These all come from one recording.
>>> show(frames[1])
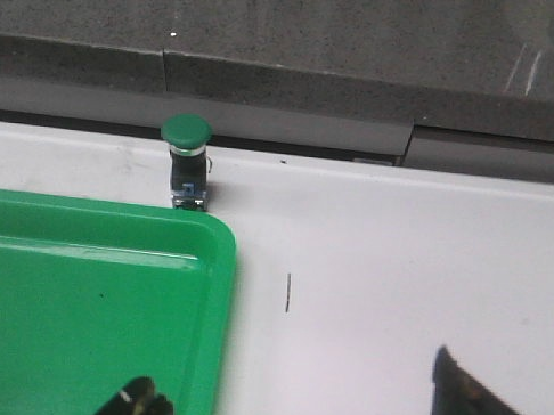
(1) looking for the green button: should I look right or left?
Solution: left
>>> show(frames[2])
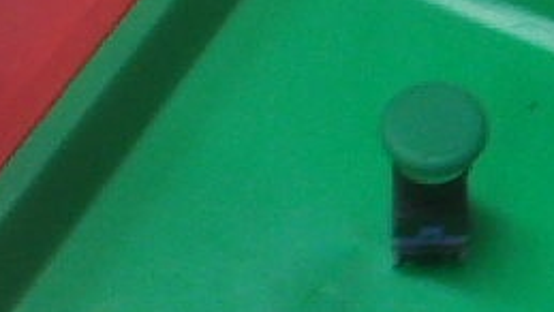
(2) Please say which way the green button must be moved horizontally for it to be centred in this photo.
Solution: left
